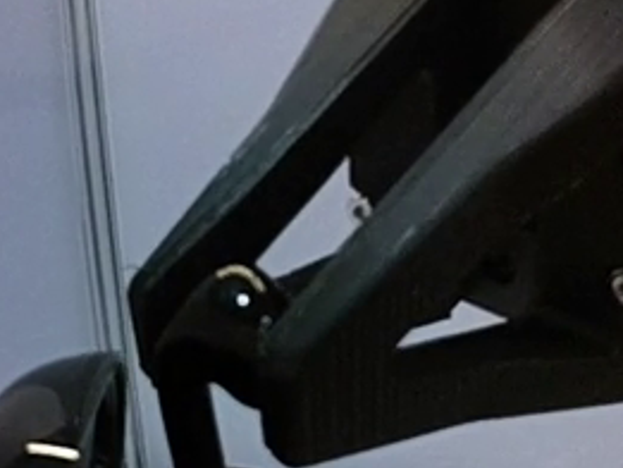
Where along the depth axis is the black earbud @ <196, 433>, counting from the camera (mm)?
99
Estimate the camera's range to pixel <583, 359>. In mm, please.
117
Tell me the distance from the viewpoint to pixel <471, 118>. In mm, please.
98
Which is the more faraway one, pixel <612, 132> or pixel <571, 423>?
pixel <571, 423>
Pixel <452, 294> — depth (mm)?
93
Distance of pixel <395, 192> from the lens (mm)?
94
